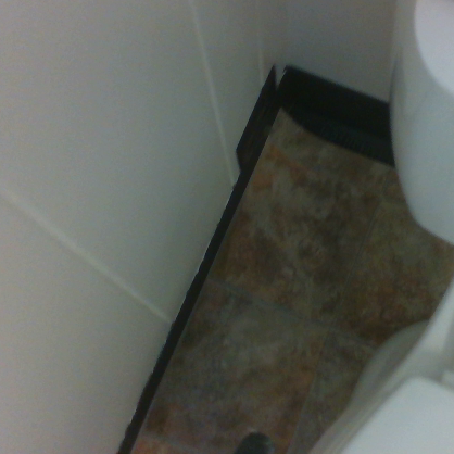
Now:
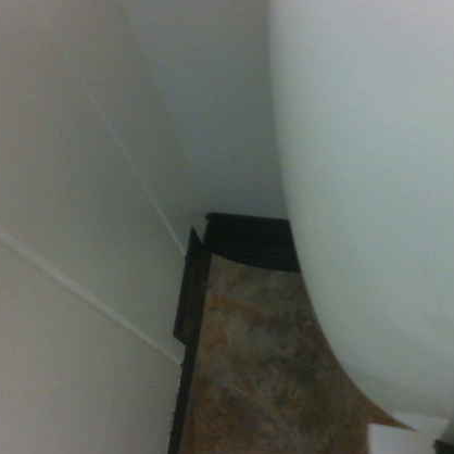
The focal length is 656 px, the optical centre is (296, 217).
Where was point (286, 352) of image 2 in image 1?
[319, 215]
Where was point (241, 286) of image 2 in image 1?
[296, 151]
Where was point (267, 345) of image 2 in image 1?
[305, 205]
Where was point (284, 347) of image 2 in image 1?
[318, 210]
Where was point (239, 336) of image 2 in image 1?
[283, 191]
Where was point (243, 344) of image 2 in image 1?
[285, 199]
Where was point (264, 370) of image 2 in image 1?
[297, 224]
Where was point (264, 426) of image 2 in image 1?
[285, 267]
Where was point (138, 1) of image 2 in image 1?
out of view
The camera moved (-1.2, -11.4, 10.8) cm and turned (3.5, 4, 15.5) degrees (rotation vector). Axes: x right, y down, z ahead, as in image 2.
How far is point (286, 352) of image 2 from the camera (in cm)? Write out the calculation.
Same point in image 1: (319, 215)
Lens distortion: small
Corrected for the turn = (319, 215) rotated by (-3.5, -4, -15.5) degrees = (278, 255)
Disparity in y = 255 - 352 = -97 px
Pixels from centre = 255 - 217 = 38 px
Depth = (focal length · move down - pixels from centre · move ahead) / disparity = (656 · (-11.4) - 38 · 10.8) / (-97) = (-7478.4 - 410.4) / (-97) = -7888.8 / (-97) = 81.3 cm
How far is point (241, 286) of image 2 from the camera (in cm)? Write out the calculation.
Same point in image 1: (296, 151)
Lens distortion: small
Corrected for the turn = (296, 151) rotated by (-3.5, -4, -15.5) degrees = (239, 199)
Disparity in y = 199 - 286 = -87 px
Pixels from centre = 199 - 217 = -18 px
Depth = (focal length · move down - pixels from centre · move ahead) / disparity = (656 · (-11.4) - (-18) · 10.8) / (-87) = (-7478.4 - (-194.4)) / (-87) = -7284 / (-87) = 83.7 cm
